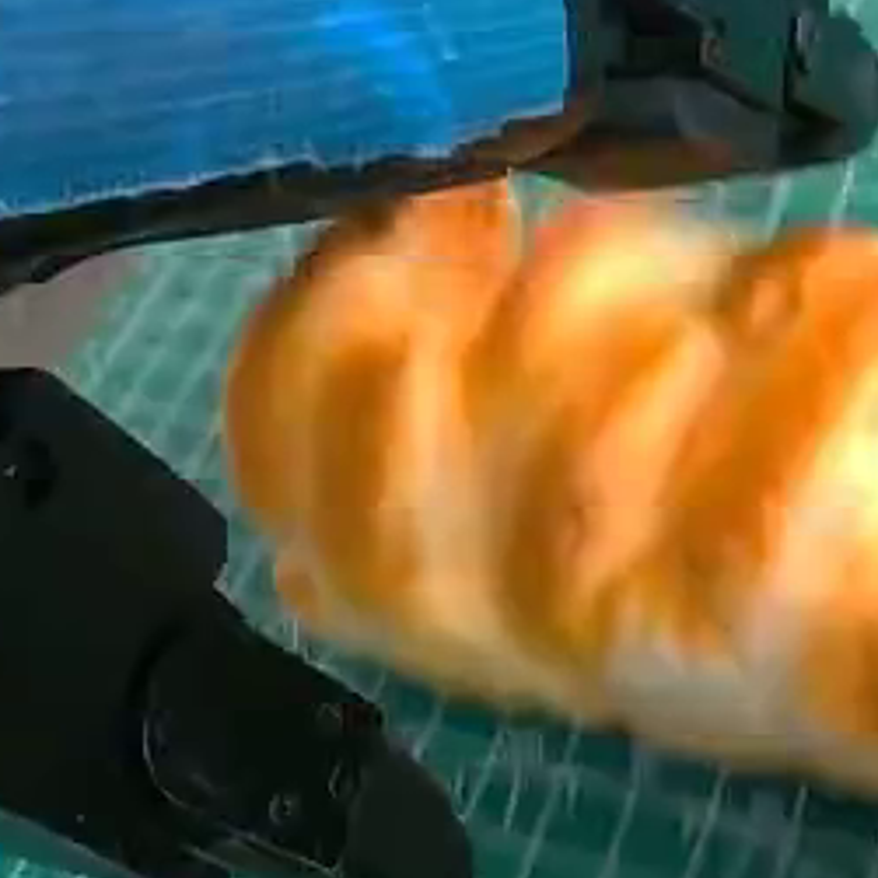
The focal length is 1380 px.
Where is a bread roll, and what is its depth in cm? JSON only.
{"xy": [823, 505], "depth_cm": 12.7}
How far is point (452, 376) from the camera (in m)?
0.152
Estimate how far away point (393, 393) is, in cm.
15.2
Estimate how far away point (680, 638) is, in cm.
13.5
